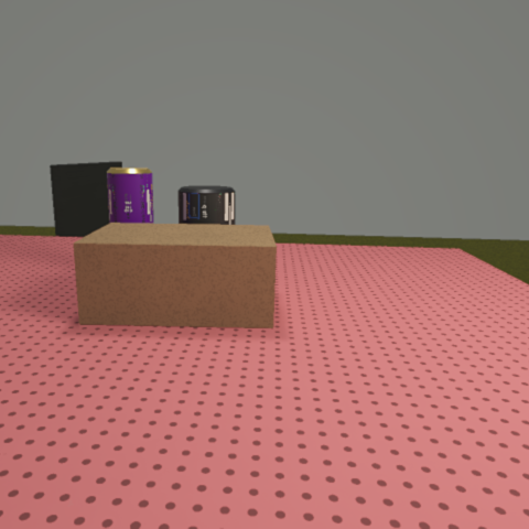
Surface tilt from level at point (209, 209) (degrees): 90
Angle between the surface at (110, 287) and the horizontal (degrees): 90
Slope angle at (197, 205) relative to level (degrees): 90
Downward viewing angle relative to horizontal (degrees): 14
